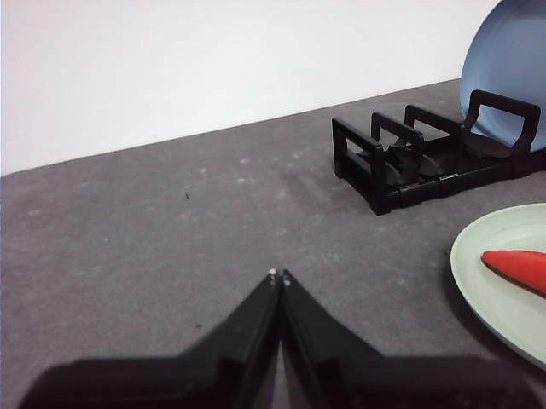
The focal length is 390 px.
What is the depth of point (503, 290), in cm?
29.7
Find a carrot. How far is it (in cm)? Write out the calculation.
Location: (524, 266)
Edges: (512, 278), (523, 250)
Span in pixels = sqrt((523 - 512)**2 + (278 - 250)**2) = 30 px
True span ~ 2.3 cm
Depth = focal length * true span / span in pixels = 390 * 2.3 / 30 = 29.9 cm
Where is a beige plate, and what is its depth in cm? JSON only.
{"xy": [513, 311], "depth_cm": 28.0}
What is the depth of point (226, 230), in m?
0.433
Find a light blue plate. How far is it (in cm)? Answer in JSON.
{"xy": [505, 63], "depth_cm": 50.6}
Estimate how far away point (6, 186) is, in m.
0.652
